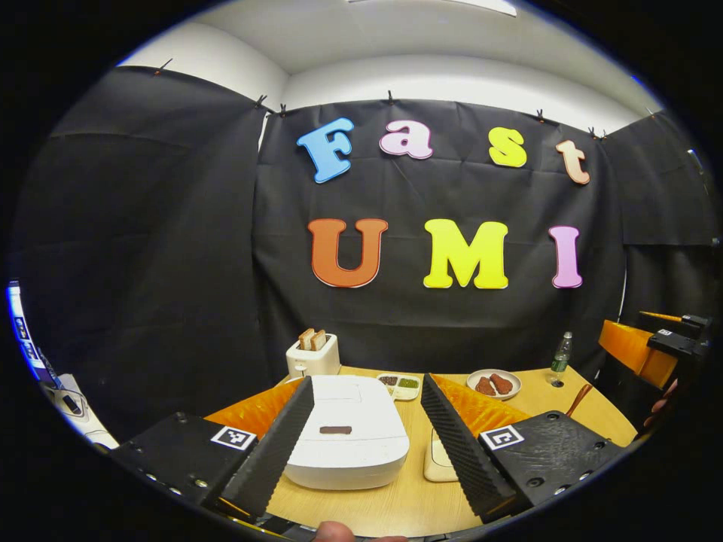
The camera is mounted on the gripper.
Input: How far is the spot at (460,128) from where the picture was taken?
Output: The camera is 80.1 centimeters from the spot at (460,128).
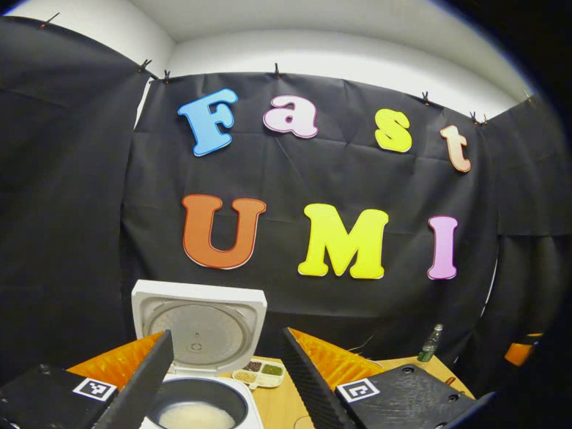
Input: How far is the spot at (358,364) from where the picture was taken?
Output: The camera is 9.2 centimeters from the spot at (358,364).
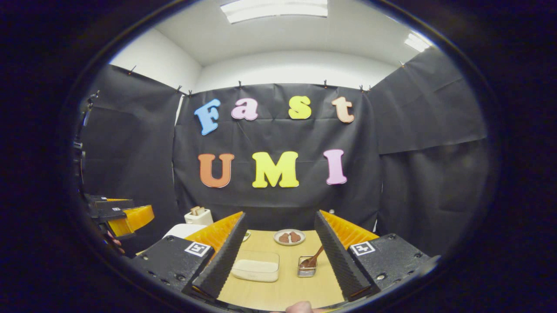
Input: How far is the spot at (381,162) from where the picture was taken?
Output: The camera is 102.9 centimeters from the spot at (381,162).
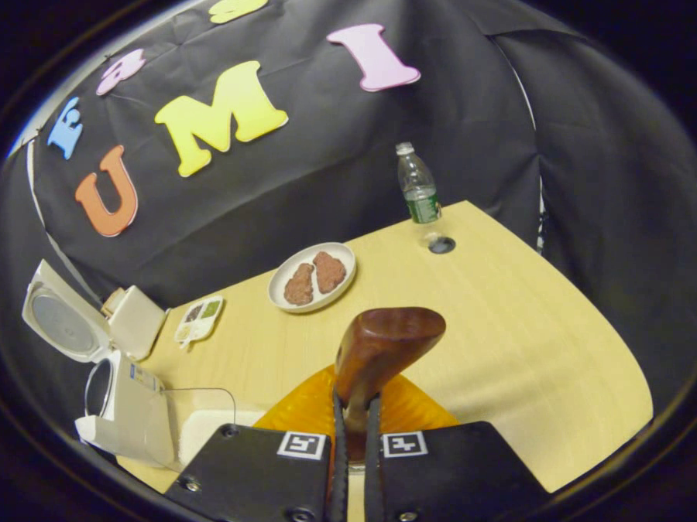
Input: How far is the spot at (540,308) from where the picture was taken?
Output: The camera is 26.4 centimeters from the spot at (540,308).
